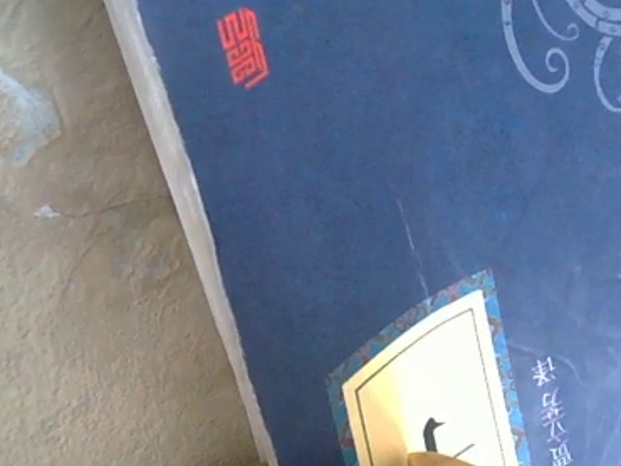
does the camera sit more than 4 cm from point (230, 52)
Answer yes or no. Yes
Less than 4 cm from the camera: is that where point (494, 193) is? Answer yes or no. No
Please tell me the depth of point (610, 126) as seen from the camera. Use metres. Point (610, 126) sits about 0.103 m away.
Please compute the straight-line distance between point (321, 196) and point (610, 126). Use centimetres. roughly 5.1 cm
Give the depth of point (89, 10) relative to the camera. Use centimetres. Its depth is about 7.9 cm.
